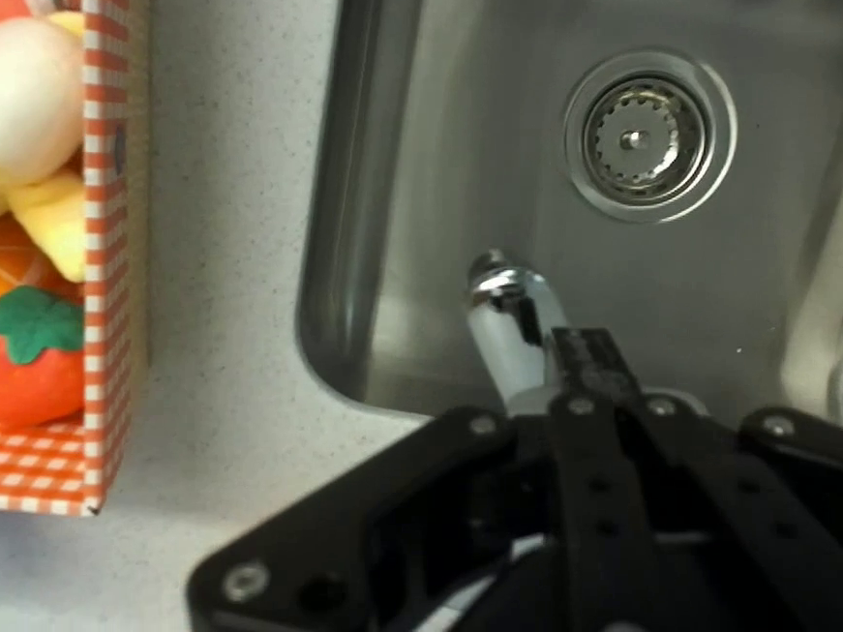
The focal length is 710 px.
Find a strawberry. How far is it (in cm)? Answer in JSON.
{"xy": [18, 372], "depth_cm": 26.4}
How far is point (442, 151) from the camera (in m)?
0.469
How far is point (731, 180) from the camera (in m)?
0.483
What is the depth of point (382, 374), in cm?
49.3
